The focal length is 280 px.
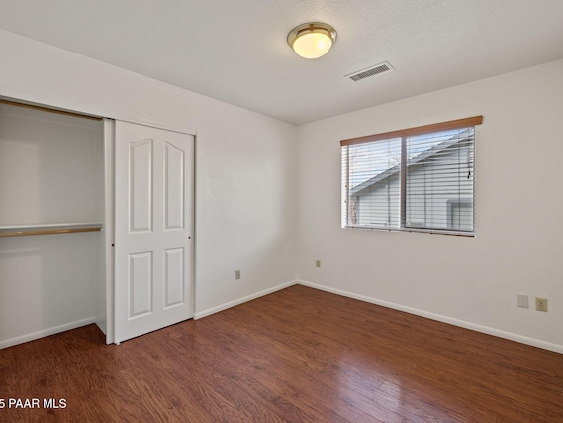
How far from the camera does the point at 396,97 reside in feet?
10.7

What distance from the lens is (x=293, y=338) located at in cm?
273

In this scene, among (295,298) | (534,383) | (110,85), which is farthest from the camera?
(295,298)

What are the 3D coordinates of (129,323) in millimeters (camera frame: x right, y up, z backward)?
(-1436, -1054, -2698)

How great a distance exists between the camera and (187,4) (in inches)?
69.6

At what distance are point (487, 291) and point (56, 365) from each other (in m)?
3.86

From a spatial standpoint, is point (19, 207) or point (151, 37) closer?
point (151, 37)

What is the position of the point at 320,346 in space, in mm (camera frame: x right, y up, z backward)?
(352, -1223, -2580)

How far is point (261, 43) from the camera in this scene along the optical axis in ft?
7.11

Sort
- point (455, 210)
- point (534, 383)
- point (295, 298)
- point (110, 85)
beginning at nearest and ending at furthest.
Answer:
point (534, 383), point (110, 85), point (455, 210), point (295, 298)

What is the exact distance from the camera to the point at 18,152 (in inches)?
103

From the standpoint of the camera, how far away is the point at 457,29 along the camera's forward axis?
1975 mm

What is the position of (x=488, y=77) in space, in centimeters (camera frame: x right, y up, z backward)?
(200, 129, -273)

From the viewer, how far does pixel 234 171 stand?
358 centimetres

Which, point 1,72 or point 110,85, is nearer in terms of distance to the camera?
point 1,72

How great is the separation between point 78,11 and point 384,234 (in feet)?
11.3

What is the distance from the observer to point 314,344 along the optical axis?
8.58 feet

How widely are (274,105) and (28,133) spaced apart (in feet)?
8.20

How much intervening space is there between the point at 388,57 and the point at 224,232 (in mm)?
2480

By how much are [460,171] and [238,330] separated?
2828 millimetres

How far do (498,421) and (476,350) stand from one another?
915mm

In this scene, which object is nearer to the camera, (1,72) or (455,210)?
(1,72)

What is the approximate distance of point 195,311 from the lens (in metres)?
3.20
